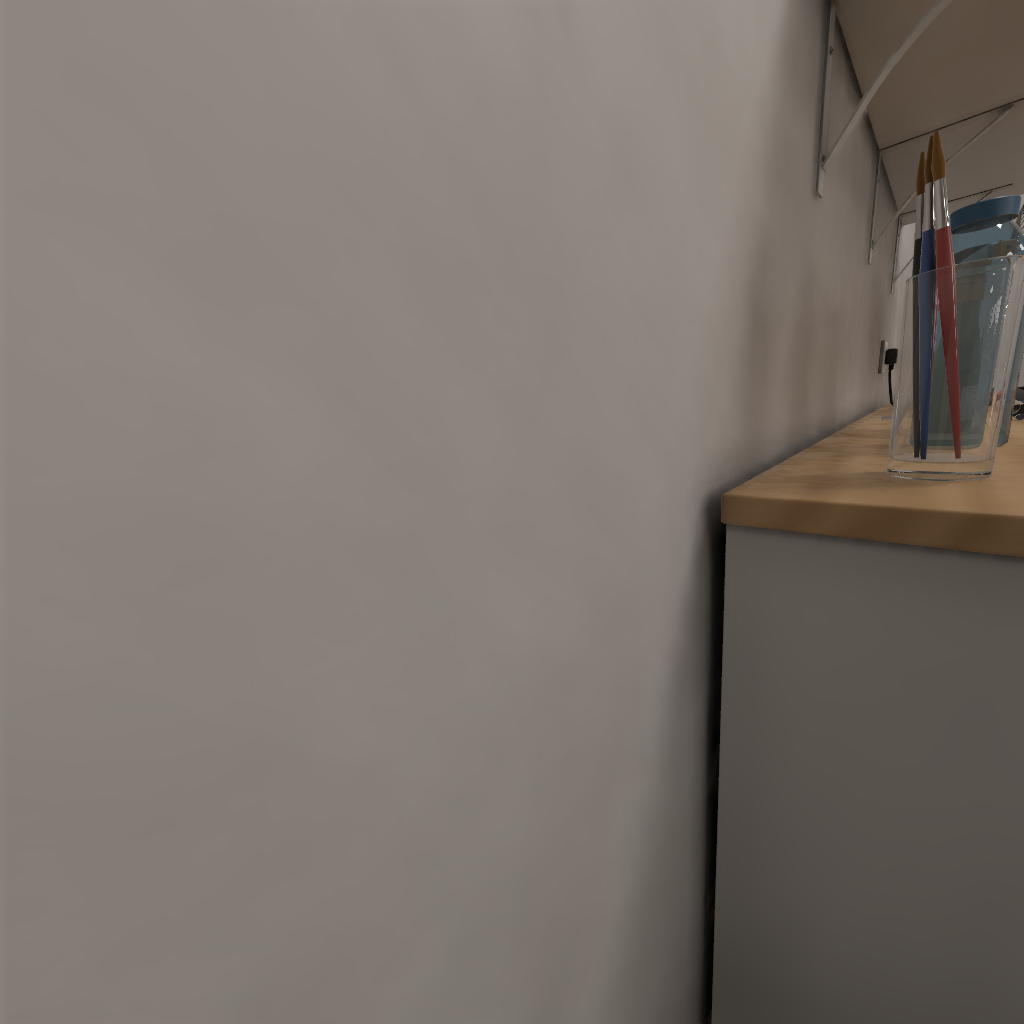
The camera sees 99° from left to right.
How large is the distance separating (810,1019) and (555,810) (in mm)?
438

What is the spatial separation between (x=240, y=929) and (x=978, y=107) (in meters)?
1.26

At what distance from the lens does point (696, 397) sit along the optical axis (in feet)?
1.08

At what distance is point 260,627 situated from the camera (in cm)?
12.6

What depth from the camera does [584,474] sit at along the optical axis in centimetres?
23.5

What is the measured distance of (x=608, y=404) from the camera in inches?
9.63

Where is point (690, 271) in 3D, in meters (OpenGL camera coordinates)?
(0.123, 0.166, -0.302)

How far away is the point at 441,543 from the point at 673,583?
227 mm

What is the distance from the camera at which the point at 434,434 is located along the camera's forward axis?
0.16 m

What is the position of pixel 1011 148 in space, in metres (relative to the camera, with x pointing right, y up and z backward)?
(0.957, 0.696, -0.837)

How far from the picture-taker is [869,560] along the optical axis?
0.997 ft

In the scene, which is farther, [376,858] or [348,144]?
[376,858]

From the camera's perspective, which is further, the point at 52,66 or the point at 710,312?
the point at 710,312

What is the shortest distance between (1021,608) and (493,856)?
33.3 centimetres

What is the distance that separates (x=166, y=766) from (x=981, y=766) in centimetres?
44.6

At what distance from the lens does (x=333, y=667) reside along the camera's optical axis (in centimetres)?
14.3

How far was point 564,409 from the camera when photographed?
216 millimetres

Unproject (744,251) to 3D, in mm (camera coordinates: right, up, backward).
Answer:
(198, 222, -372)

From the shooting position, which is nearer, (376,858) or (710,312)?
(376,858)

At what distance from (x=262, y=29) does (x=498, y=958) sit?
372mm

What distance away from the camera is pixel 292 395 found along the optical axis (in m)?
0.13

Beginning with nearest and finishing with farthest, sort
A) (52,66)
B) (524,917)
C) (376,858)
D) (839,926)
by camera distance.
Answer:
1. (52,66)
2. (376,858)
3. (524,917)
4. (839,926)

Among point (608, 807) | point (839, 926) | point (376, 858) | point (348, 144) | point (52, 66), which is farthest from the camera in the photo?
point (839, 926)
